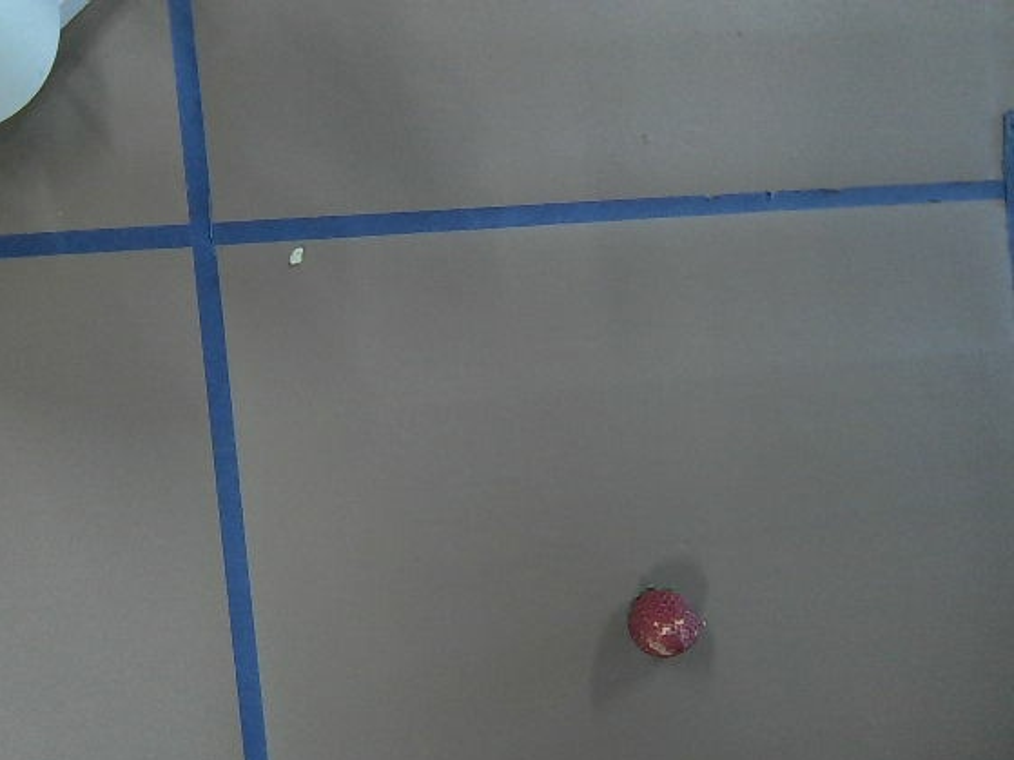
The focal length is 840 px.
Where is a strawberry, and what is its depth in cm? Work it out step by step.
Pixel: (664, 626)
Edge pixels: (637, 598), (687, 648)
Size in the image = √((687 - 637)² + (648 - 598)²) = 71 px
True size ≈ 3.0 cm
Distance from the camera = focal length · true size / size in the image = 840 · 3.0 / 71 = 35.5 cm
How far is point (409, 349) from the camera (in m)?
0.378
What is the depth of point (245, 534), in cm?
36.6
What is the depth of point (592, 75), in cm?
39.2
